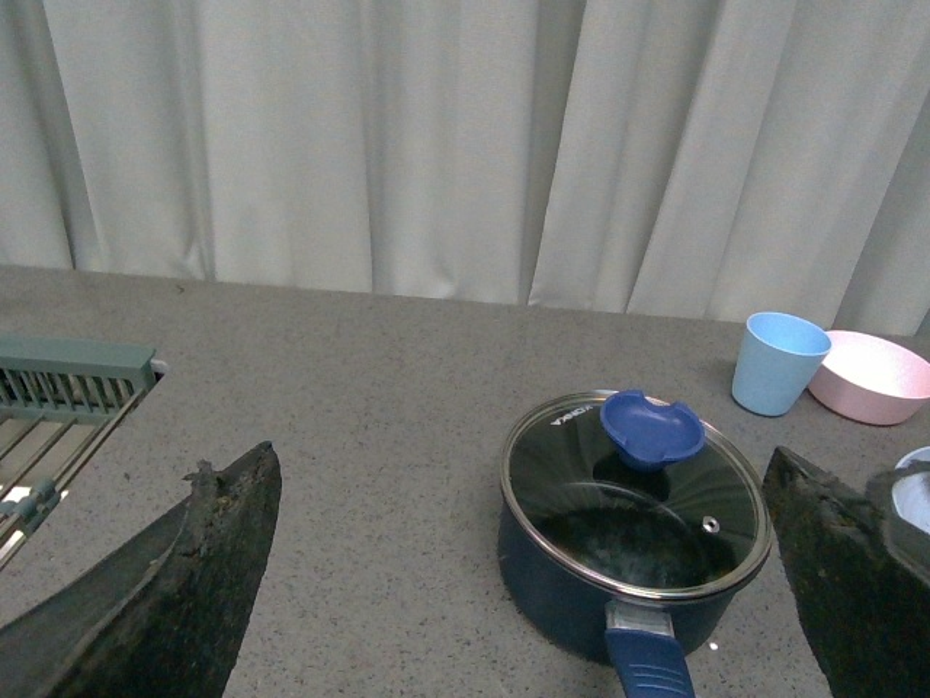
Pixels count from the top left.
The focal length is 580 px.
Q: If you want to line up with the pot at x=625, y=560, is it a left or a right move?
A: right
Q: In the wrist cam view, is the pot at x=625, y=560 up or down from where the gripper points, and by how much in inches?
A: 7.4 inches down
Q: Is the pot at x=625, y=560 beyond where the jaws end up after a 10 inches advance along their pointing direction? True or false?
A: false
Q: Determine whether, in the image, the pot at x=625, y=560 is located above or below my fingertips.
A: below
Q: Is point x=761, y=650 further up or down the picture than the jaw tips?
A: down
